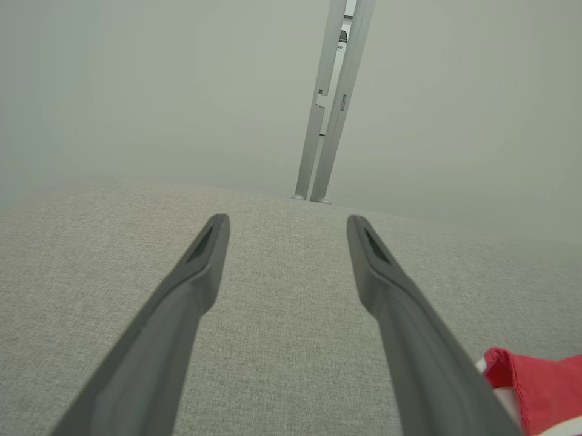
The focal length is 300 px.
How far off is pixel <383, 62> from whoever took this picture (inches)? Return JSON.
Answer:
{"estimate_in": 24.7}
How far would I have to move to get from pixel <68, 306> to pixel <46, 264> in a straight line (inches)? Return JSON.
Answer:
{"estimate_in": 2.6}
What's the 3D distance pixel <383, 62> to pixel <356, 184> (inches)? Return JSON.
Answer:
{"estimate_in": 11.3}
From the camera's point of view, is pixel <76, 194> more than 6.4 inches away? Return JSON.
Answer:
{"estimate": true}
